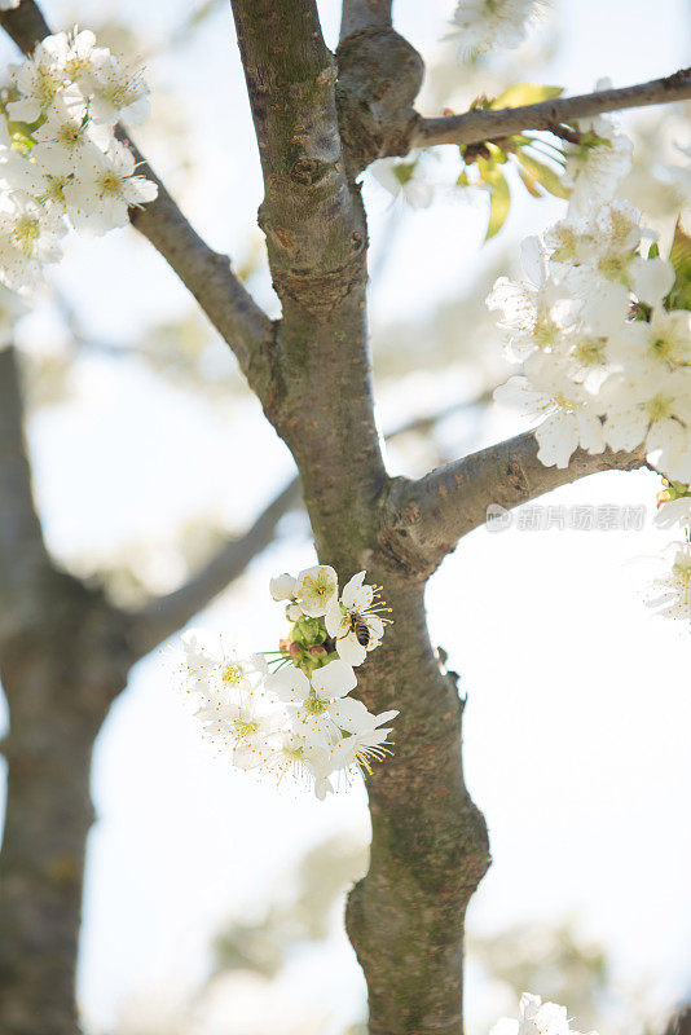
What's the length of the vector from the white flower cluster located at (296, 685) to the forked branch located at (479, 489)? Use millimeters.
About 105 millimeters

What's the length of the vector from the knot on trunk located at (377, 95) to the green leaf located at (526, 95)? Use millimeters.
About 71 millimeters

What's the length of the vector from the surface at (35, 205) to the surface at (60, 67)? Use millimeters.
About 55 millimeters

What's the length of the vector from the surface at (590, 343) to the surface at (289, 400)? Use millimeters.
About 162 millimeters

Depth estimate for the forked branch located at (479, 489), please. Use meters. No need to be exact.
About 0.49 meters

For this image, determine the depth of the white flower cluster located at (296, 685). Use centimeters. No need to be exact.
About 46 centimeters

